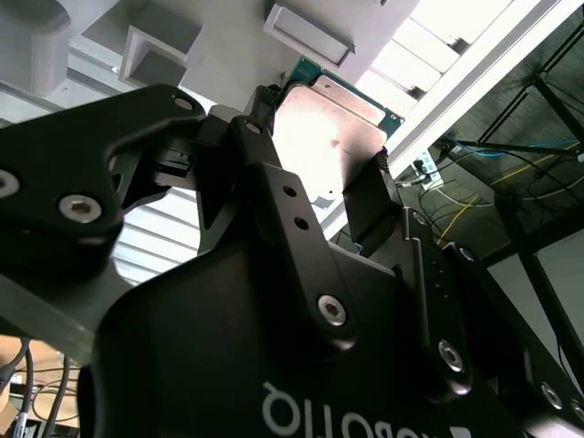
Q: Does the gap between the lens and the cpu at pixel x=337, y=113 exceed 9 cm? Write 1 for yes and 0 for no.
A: 1
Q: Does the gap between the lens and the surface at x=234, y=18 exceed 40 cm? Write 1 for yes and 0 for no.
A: 0
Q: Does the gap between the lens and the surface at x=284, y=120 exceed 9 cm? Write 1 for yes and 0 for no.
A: 1
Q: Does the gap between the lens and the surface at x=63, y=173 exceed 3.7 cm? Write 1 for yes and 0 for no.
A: 1
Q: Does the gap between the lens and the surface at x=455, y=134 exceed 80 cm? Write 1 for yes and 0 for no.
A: 1
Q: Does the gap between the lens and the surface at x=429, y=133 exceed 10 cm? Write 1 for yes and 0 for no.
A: 1
